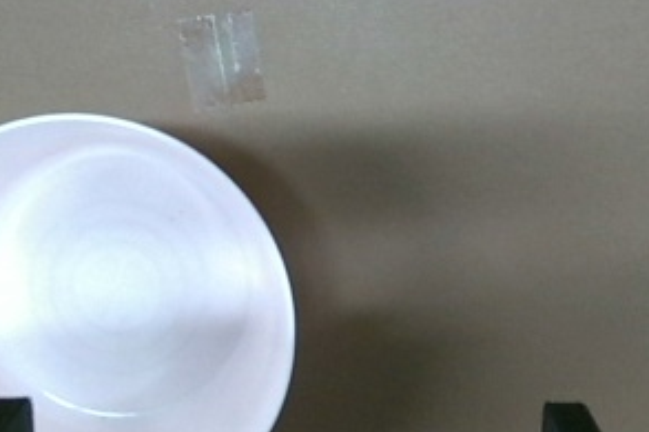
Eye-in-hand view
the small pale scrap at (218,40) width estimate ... 24 millimetres
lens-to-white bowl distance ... 275 millimetres
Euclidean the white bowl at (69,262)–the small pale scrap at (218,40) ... 86 millimetres
